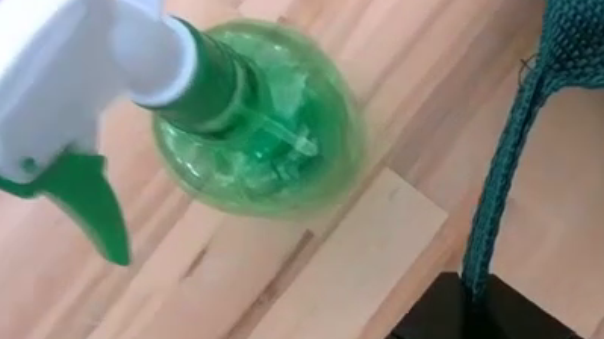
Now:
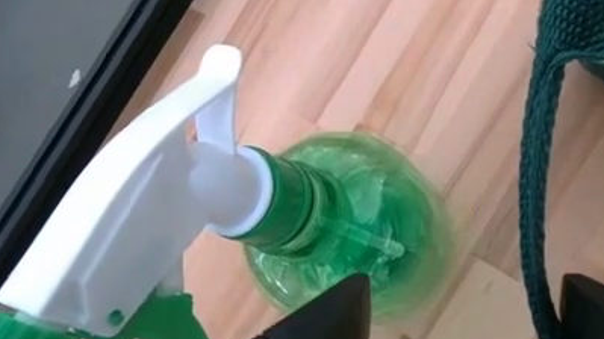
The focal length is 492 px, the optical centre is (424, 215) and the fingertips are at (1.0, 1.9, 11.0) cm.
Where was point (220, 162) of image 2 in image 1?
[143, 27]
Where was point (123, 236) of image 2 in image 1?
[38, 85]
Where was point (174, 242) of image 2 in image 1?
[90, 102]
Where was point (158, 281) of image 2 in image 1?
[73, 138]
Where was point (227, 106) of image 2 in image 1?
out of view
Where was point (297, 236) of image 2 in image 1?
[215, 118]
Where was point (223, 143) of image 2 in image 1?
[147, 7]
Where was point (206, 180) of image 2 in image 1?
[127, 43]
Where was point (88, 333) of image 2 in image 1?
out of view
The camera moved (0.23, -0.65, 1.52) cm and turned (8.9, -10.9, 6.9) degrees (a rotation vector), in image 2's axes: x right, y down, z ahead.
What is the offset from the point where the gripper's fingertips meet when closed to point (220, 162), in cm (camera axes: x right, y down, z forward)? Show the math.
In image 1: (143, 27)
Lens distortion: small
Without the rotation = (143, 27) rotated by (-8.9, 10.9, -6.9) degrees = (251, 147)
Disparity in x = 251 − 220 = 31 px
Pixels from centre = 251 − 424 = -173 px
Depth = (focal length × move right − pixels from centre × move ahead) / disparity = (492 × 0.23 − (-173) × 1.52) / 31 = (113.16 − (-262.96)) / 31 = 376.12 / 31 = 12.1 cm
Right of the camera = (x − centre x) × depth / focal length = (220 − 424) × 12.1 / 492 = -5.0 cm
Down from the camera = (y − centre y) × depth / focal length = (162 − 215) × 12.1 / 492 = -1.3 cm
Offset = (right, down, depth) − fingertips = (-5.0, -1.3, 12.1) − (1.0, 1.9, 11.0) = (-6.0, -3.2, 1.1) cm
Is that point where the fingertips would close? no
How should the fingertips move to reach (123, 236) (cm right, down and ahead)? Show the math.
In image 1: (38, 85)
Lens distortion: small
Without the rotation = (38, 85) rotated by (-8.9, 10.9, -6.9) degrees = (170, 210)
Disparity in x = 170 − 123 = 47 px
Pixels from centre = 170 − 424 = -254 px
Depth = (focal length × move right − pixels from centre × move ahead) / disparity = (492 × 0.23 − (-254) × 1.52) / 47 = (113.16 − (-386.08)) / 47 = 499.24 / 47 = 10.6 cm
Right of the camera = (x − centre x) × depth / focal length = (123 − 424) × 10.6 / 492 = -6.5 cm
Down from the camera = (y − centre y) × depth / focal length = (236 − 215) × 10.6 / 492 = 0.5 cm
Offset = (right, down, depth) − fingertips = (-6.5, 0.5, 10.6) − (1.0, 1.9, 11.0) = (-7.5, -1.4, -0.4) cm
Is that point where the fingertips would close? no
